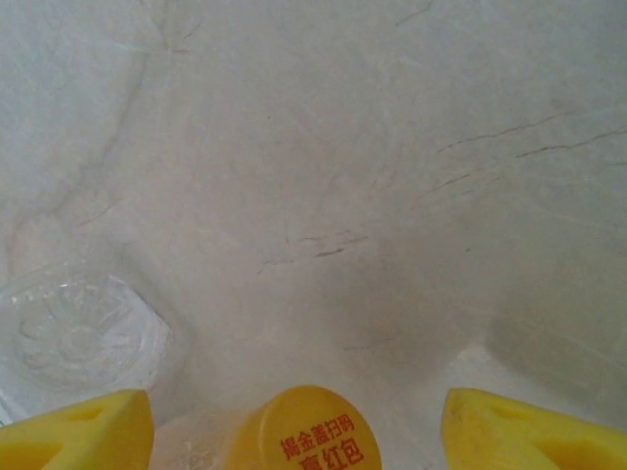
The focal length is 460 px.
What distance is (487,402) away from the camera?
8.3cm

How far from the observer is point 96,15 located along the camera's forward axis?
13.4cm

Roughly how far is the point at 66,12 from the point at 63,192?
0.232 ft

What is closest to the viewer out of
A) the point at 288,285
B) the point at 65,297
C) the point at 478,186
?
the point at 478,186

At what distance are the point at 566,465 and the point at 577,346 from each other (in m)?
0.025

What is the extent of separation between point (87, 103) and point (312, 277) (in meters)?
0.099

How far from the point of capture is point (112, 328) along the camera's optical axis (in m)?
0.164

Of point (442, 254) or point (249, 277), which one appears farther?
point (249, 277)

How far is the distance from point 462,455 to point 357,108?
0.232ft

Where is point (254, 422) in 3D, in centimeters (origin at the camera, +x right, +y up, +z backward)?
(-1.3, -4.0, -9.8)

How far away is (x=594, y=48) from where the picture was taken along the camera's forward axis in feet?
0.240

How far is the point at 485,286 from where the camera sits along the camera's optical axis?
9.6 centimetres

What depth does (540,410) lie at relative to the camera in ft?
0.259

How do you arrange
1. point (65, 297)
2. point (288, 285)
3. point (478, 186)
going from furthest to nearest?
1. point (65, 297)
2. point (288, 285)
3. point (478, 186)

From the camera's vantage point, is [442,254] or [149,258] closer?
[442,254]

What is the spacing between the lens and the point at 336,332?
124 millimetres

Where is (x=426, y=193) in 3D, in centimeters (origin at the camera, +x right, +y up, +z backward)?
(2.3, 0.8, -9.6)

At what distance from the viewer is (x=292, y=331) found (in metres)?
0.134

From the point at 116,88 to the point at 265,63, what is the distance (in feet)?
0.199

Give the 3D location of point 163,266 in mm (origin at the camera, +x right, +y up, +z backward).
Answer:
(-53, -11, -160)

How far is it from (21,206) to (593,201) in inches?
8.90

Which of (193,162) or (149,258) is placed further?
(149,258)

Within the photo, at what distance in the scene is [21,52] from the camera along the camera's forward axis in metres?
0.164
